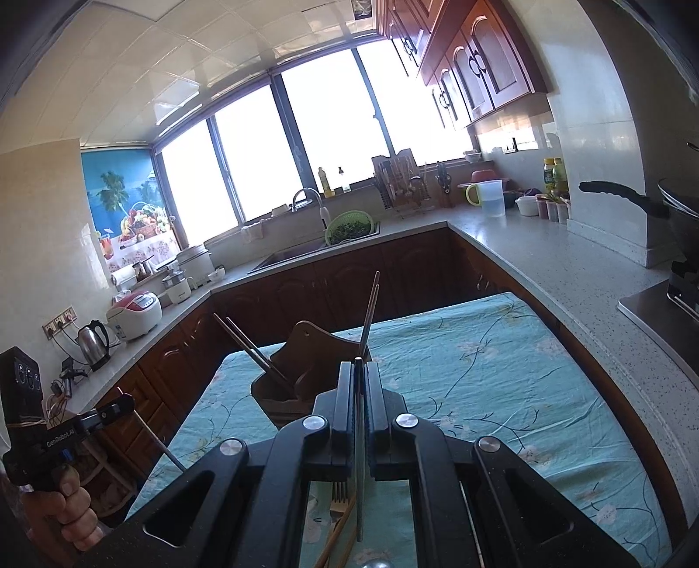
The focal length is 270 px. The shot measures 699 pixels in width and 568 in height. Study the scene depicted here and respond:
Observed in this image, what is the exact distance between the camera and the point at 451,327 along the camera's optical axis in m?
0.521

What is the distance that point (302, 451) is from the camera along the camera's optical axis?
6.3 centimetres

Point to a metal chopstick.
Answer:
(359, 494)

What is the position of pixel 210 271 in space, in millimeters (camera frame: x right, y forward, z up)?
(-1047, 1743, 204)

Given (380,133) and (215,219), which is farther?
(215,219)

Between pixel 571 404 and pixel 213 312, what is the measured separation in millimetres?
1693

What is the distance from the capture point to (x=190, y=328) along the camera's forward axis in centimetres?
126.4

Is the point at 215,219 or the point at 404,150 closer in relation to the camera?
the point at 404,150

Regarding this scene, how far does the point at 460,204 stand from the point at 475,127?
671 mm

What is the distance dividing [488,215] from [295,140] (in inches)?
57.46

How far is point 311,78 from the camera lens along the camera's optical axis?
1.498m

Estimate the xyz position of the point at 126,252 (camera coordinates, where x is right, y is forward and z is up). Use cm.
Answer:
(-165.3, 139.4, 33.6)

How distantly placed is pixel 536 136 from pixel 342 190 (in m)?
1.291

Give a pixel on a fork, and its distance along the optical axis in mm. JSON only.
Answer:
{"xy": [339, 503], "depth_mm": 259}

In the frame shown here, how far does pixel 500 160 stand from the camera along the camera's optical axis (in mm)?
1409

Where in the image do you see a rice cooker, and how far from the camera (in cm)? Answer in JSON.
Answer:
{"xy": [133, 315], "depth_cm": 97.1}

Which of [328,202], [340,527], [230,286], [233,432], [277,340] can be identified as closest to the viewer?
[340,527]

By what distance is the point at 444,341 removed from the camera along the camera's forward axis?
490 mm

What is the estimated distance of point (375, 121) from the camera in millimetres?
1635

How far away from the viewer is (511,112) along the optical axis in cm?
79.0
